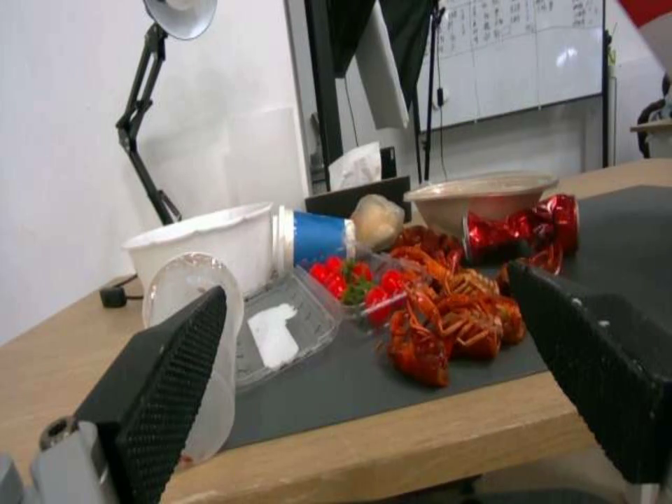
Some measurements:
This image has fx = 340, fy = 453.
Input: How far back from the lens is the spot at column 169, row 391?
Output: 0.085 metres.
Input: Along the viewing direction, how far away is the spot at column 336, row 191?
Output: 0.712 metres.
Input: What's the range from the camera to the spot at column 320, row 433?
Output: 0.226 metres.
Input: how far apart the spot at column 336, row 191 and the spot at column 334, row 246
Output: 0.230 metres.
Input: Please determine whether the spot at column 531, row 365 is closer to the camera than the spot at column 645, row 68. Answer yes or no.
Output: Yes.
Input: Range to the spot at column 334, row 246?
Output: 0.500 metres.
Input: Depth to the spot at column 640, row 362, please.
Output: 0.073 metres.
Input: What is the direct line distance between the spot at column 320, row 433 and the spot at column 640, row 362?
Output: 0.185 metres.
